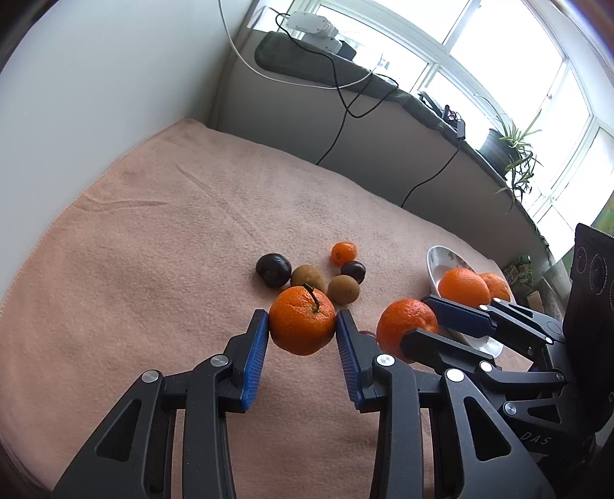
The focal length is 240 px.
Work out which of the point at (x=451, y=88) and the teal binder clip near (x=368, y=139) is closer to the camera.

Not visible.

